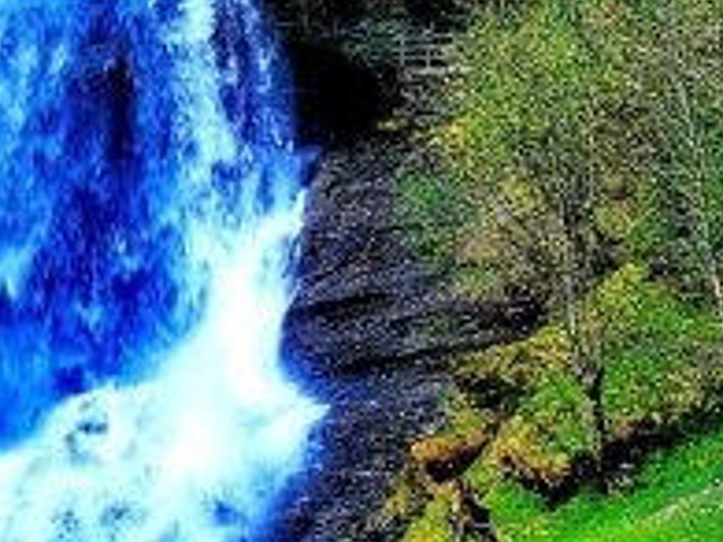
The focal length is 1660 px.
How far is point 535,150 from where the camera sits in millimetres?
37748

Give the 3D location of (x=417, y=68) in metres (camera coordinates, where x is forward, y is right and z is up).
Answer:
(55.30, 1.71, 6.56)

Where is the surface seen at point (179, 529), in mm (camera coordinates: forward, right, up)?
(42226, -4567, -6498)

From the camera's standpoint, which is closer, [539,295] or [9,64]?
[539,295]

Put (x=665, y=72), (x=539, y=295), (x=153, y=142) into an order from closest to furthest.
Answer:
(x=665, y=72) → (x=539, y=295) → (x=153, y=142)

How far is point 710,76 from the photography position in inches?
1407

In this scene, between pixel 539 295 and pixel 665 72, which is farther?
pixel 539 295

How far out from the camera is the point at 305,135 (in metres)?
54.9

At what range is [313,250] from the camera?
51058 mm

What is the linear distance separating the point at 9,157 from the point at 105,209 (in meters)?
3.61

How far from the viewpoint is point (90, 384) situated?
48795mm

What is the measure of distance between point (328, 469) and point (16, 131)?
1644 cm

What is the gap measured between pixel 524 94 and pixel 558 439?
25.3 feet

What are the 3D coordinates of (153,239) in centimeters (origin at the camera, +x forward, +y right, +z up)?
(5140, -636, 95)

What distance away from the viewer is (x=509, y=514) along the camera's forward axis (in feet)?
124

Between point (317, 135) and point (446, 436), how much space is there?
16267 mm

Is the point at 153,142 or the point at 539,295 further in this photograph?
the point at 153,142

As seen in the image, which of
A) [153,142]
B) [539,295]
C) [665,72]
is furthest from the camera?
[153,142]

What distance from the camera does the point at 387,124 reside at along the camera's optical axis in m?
54.5

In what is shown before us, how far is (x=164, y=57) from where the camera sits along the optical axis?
177ft

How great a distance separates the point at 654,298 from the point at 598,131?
4.12 m

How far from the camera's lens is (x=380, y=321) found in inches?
1887

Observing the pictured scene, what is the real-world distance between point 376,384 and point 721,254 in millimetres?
11422
